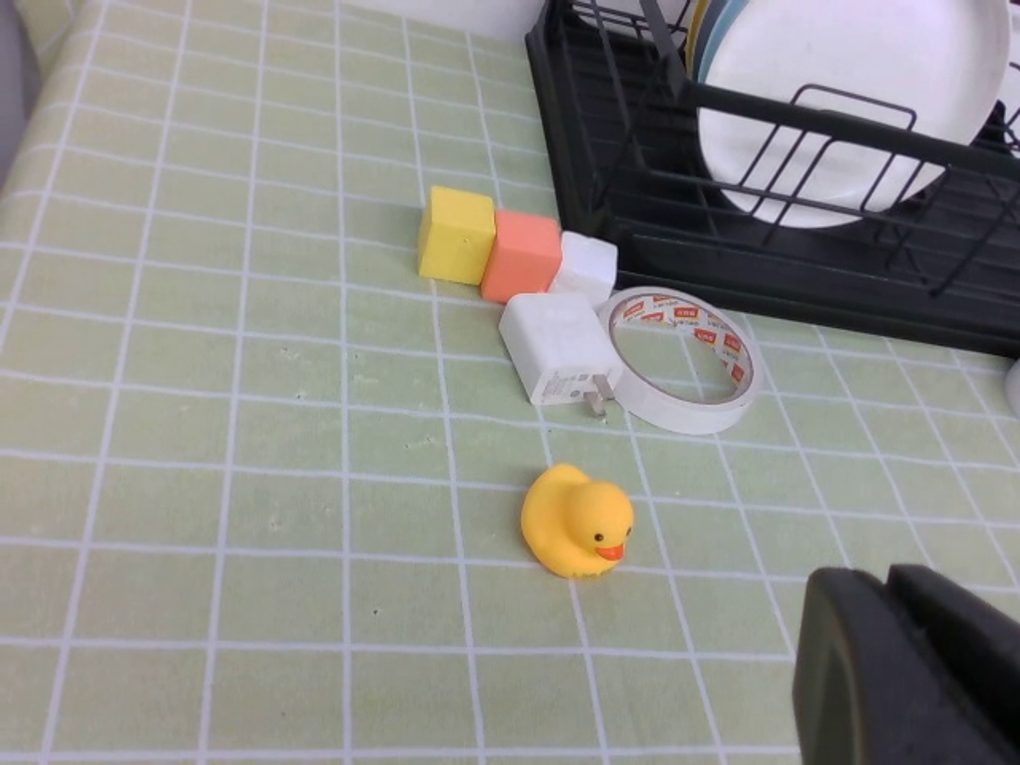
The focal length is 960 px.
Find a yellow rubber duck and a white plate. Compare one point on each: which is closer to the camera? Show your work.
Yellow rubber duck: pixel (576, 517), depth ~ 39.5 cm
White plate: pixel (933, 56), depth ~ 60.7 cm
Compare the depths: 39.5 < 60.7
Answer: yellow rubber duck
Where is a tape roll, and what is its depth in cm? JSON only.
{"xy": [671, 413], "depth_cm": 48.3}
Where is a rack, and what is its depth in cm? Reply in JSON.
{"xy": [926, 270], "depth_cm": 62.9}
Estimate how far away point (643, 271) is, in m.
0.550
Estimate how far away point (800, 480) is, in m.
0.492
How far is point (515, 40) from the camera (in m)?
0.731
